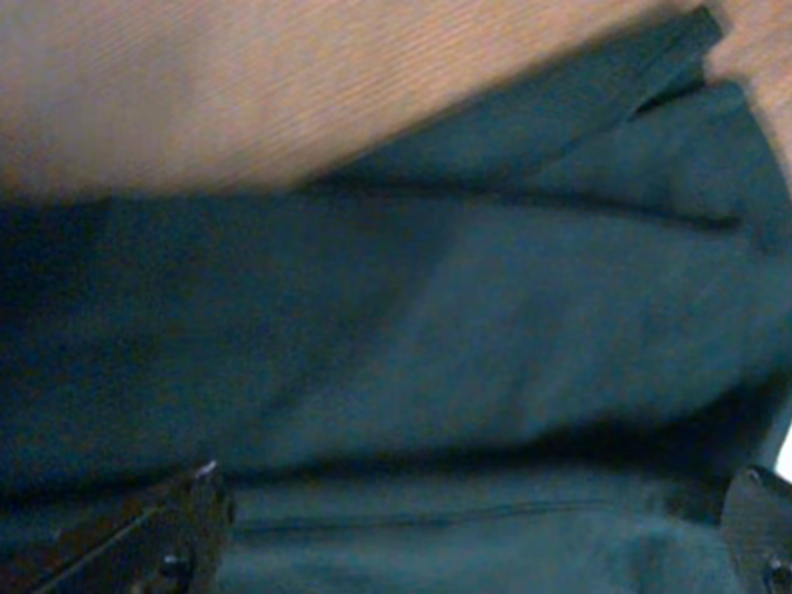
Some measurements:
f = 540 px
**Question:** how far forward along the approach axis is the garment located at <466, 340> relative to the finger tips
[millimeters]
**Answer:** 118

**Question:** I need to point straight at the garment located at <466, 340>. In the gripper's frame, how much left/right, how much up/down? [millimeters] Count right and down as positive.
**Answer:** (-5, 36)

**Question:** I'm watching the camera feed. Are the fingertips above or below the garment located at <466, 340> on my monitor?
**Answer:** below

